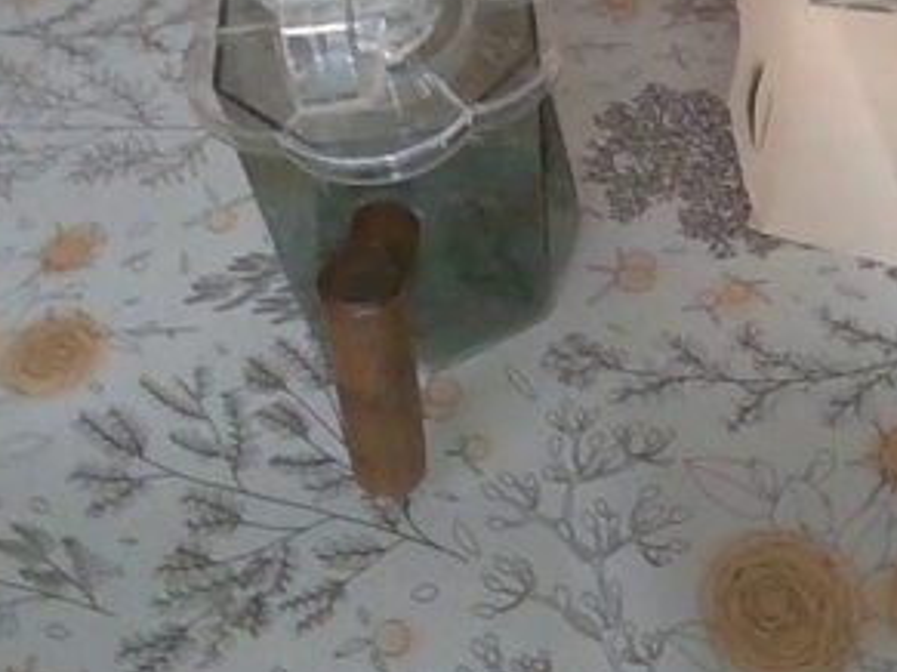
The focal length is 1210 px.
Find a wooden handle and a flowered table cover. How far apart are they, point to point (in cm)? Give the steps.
Wooden handle: pixel (365, 278), depth ~ 25.7 cm
Flowered table cover: pixel (756, 605), depth ~ 29.9 cm
Gap across the image ~ 12.5 cm
Depth gap = 29.9 - 25.7 = 4.2 cm
Straight-line distance = sqrt(gap across the image**2 + depth gap**2) = sqrt(12.5**2 + 4.2**2) = 13.2 cm
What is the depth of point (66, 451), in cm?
33.9
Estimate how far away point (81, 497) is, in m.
0.33
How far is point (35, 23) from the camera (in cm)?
45.2
